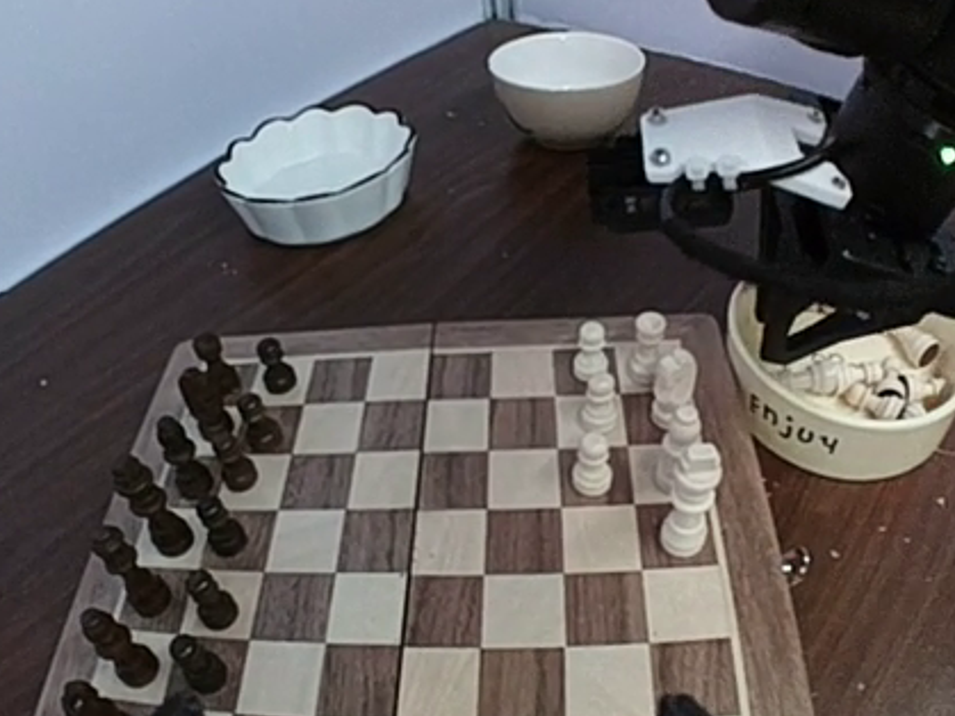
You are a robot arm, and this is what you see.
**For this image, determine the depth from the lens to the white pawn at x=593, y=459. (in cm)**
It's about 28.8 cm away.

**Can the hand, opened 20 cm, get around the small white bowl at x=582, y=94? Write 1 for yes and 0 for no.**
1

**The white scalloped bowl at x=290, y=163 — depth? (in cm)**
Estimated at 57.4 cm.

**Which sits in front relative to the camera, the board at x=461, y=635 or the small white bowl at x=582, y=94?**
The board is in front.

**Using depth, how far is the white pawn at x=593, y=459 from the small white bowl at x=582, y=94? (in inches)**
My estimate is 11.9 in.

